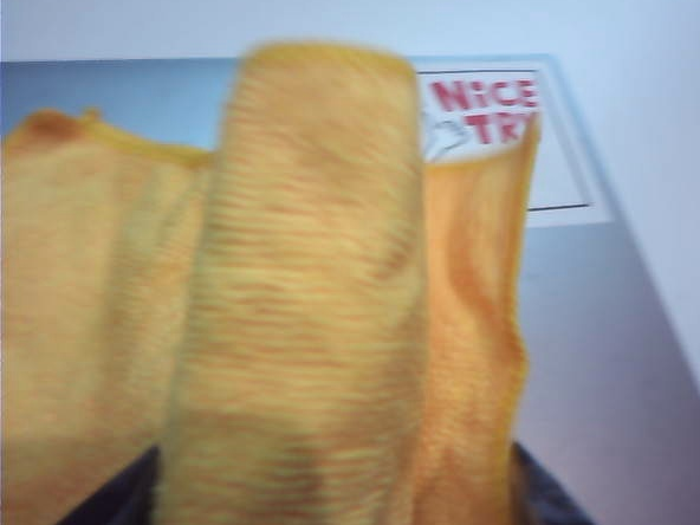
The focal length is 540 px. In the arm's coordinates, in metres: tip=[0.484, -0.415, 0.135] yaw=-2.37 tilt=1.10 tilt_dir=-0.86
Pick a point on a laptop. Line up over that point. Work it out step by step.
Laptop: at (639, 356)
Where the gripper would land: (322, 516)
Gap right in the picture ≈ 0.105 m
Gap up in the picture ≈ 0.053 m
Picture right, in the arm's axes = (cos(yaw), sin(yaw)) = (cos(-2.37), sin(-2.37)) = (-0.717, -0.697)
Picture up, in the arm's axes = (-sin(yaw), cos(yaw)) = (0.697, -0.717)
Move = gap right × picture right + gap up × picture up = 0.105 × (-0.717, -0.697) + 0.053 × (0.697, -0.717) = (-0.038, -0.111) m
Goal = tip + move = (0.484, -0.415) + (-0.038, -0.111) = (0.446, -0.526) m
Length of the move = √((-0.038)² + (-0.111)²) = 0.117 m
Lined up before the move (within 0.02 m)? 0.117 ≥ 0.02, so no
